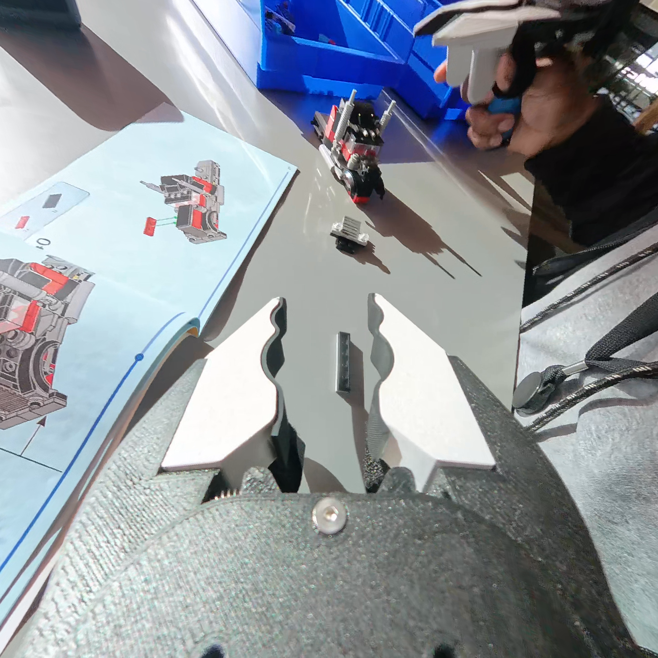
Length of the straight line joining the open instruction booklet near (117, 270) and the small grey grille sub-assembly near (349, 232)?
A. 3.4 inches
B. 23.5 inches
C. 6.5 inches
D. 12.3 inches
C. 6.5 inches
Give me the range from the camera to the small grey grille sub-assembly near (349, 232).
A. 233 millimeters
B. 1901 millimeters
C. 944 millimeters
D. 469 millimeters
A. 233 millimeters
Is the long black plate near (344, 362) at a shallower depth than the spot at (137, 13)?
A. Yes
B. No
A. Yes
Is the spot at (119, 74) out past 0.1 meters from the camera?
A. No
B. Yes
B. Yes
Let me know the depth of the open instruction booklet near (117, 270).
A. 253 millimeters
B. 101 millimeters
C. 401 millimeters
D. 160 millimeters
D. 160 millimeters
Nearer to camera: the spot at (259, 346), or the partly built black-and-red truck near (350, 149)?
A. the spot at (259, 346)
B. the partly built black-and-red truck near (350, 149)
A. the spot at (259, 346)
